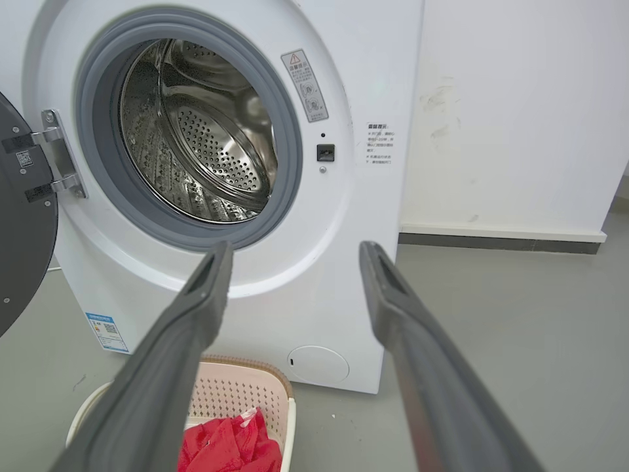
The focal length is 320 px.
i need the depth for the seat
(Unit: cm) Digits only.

no seat in view

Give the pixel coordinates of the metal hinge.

column 54, row 154

